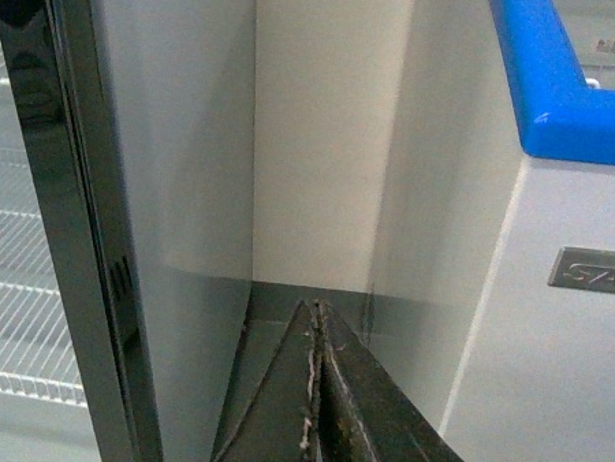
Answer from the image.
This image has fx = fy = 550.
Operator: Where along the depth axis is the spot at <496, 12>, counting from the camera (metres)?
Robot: About 0.321m from the camera.
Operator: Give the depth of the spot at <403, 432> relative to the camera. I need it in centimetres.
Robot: It's about 7.0cm away.
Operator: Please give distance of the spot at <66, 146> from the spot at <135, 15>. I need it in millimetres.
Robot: My estimate is 100mm.
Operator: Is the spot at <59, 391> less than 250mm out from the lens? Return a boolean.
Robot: false
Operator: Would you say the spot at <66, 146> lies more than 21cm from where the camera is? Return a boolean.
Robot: true
